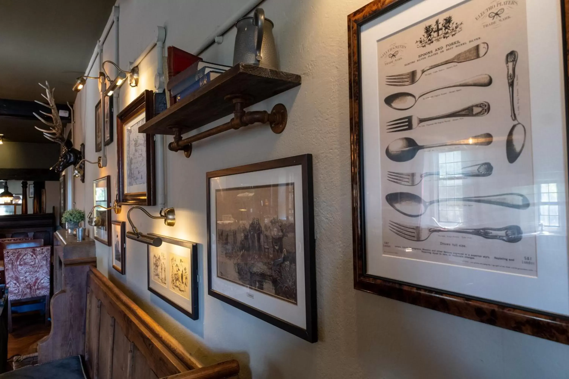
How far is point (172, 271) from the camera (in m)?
1.56
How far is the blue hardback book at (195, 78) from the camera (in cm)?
107.8
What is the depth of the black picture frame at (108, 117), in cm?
276.6
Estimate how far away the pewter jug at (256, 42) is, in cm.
92.3
